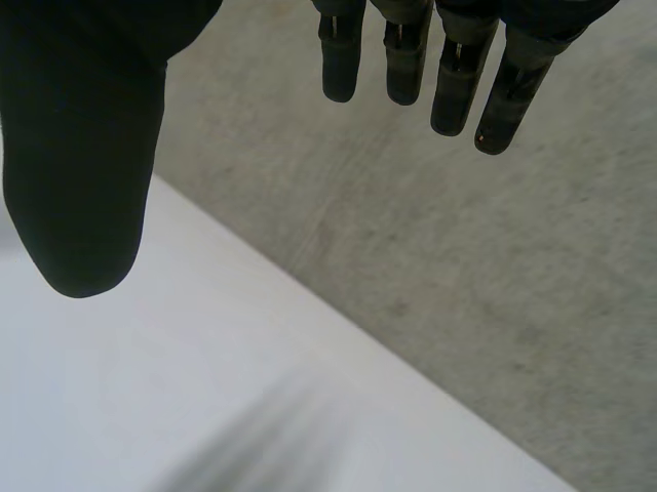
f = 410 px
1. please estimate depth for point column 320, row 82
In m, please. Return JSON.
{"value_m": 0.712}
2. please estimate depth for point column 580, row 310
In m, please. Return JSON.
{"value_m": 0.590}
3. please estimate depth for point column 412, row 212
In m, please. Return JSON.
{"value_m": 0.672}
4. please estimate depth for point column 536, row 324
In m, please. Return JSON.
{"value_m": 0.615}
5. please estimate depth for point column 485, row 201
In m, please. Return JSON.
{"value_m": 0.628}
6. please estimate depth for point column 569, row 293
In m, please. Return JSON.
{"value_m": 0.594}
